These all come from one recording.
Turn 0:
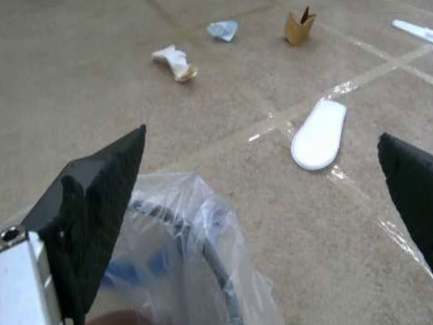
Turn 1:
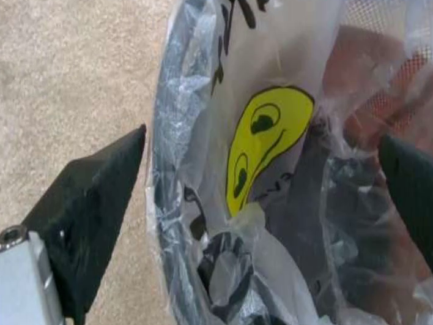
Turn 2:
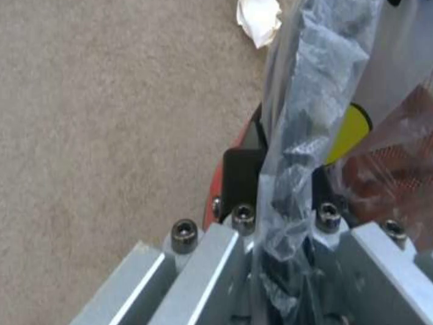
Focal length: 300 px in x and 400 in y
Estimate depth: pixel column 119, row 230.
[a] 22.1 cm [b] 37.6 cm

[b]

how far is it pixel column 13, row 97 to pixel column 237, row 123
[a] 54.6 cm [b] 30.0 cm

[b]

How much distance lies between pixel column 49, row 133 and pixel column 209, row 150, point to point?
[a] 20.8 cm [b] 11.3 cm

[a]

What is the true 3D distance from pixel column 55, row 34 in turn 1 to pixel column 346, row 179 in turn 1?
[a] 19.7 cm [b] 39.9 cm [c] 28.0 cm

[b]

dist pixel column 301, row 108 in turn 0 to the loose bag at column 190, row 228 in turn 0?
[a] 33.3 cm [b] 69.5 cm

[b]

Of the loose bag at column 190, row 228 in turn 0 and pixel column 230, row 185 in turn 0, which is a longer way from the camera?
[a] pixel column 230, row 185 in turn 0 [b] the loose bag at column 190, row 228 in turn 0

[a]

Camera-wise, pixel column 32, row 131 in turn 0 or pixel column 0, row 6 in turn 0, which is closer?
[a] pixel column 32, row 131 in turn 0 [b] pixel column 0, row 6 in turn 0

[a]

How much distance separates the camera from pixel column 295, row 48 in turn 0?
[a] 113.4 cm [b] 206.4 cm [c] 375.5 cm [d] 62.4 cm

[a]

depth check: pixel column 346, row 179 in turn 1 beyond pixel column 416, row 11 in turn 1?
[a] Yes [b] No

[a]

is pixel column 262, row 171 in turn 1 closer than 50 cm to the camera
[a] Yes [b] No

[a]

